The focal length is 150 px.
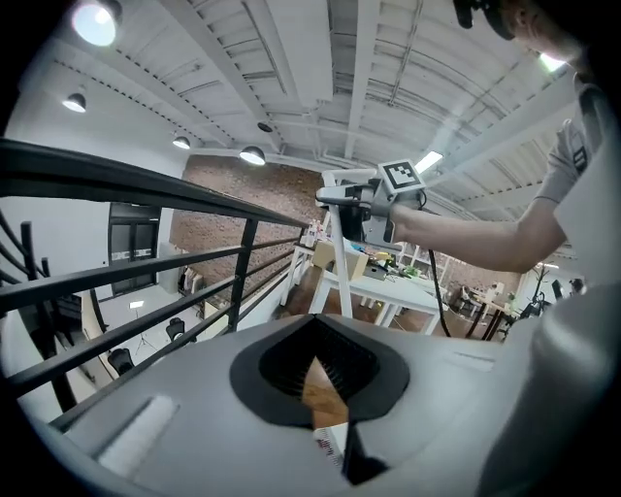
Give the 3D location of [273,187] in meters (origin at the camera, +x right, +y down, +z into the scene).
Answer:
(-1.076, -1.548, 3.874)

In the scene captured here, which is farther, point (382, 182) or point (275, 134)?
point (275, 134)

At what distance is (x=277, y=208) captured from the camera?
12.770ft

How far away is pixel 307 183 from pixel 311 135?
1344 mm

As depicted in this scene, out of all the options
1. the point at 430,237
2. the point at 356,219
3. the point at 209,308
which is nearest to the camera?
the point at 430,237

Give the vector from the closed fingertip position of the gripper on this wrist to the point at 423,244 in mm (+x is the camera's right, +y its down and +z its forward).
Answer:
(186, -52, 109)

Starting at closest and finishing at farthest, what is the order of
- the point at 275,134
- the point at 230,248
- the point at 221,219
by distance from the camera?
1. the point at 230,248
2. the point at 275,134
3. the point at 221,219

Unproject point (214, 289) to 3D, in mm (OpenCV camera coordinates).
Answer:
(-443, 213, 584)

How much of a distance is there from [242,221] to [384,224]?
4437 mm

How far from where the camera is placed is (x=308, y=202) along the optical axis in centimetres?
377.8

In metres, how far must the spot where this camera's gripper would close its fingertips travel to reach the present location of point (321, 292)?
0.71

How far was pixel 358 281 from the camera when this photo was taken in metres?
0.77

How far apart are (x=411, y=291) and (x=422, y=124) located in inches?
99.68

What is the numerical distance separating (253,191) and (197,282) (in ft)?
11.43

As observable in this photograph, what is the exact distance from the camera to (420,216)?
20.9 centimetres

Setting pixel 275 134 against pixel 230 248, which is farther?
pixel 275 134

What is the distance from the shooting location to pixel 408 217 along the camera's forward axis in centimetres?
21.7

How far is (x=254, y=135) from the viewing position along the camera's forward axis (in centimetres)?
350.2

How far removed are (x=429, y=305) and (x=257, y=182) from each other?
447.1cm

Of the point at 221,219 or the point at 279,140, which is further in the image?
the point at 221,219

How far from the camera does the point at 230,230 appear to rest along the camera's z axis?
411.7cm

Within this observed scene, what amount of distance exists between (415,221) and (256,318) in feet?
4.21

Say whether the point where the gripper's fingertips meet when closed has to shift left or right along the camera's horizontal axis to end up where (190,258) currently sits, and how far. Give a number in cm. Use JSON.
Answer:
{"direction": "left", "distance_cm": 41.8}

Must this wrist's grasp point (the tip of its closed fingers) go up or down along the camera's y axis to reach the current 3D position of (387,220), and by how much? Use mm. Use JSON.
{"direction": "up", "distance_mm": 91}

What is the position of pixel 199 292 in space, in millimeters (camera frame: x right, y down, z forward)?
(-469, 207, 508)

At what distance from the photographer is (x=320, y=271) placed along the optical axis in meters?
3.60

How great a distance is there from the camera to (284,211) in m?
3.87
